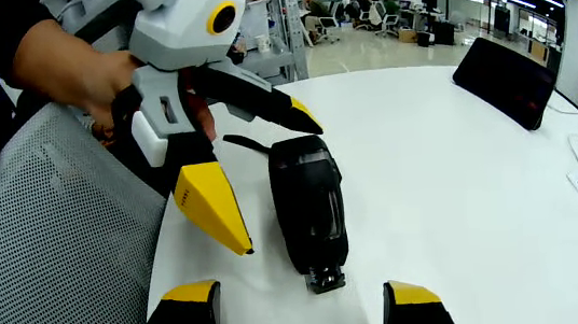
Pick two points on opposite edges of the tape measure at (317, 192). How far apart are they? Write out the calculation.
True span ≈ 4.8 cm
Endpoints: (277, 214), (341, 179)
Span in pixels = sqrt((341 - 277)^2 + (214 - 179)^2) = 73 px
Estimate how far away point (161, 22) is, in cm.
10.0
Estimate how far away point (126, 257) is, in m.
0.19
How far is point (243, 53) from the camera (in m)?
0.95
